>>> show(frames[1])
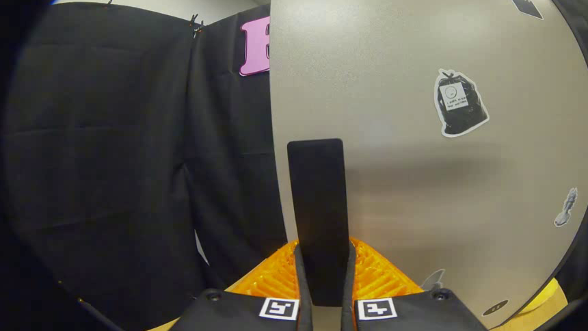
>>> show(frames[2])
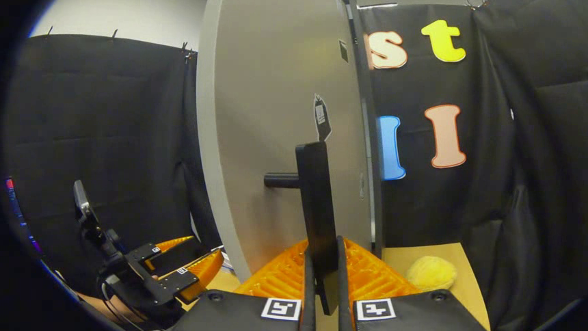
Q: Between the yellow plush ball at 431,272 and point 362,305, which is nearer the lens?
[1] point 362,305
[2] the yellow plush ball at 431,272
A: 1
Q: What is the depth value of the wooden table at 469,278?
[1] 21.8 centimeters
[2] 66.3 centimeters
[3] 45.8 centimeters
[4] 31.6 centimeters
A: 3
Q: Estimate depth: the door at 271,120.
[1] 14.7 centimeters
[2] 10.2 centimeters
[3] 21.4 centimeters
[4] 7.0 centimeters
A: 1
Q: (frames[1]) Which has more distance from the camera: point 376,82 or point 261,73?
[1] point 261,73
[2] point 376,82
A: 1
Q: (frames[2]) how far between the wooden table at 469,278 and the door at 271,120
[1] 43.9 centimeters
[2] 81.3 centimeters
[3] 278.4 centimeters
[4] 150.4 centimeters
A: 2
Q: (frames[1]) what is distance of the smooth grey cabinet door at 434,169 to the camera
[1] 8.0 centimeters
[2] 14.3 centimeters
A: 2
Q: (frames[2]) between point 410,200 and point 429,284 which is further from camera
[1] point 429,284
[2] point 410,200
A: 2
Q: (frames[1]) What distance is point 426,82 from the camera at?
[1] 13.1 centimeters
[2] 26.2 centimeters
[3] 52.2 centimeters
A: 1
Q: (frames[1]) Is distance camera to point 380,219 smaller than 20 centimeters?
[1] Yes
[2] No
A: 1
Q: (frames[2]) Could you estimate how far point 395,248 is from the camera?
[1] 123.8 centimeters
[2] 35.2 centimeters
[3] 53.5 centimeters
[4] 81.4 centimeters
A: 4
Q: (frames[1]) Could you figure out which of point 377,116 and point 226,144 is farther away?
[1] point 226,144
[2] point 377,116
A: 1
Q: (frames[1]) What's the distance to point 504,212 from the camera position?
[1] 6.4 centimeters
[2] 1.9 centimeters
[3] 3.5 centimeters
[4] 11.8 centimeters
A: 4
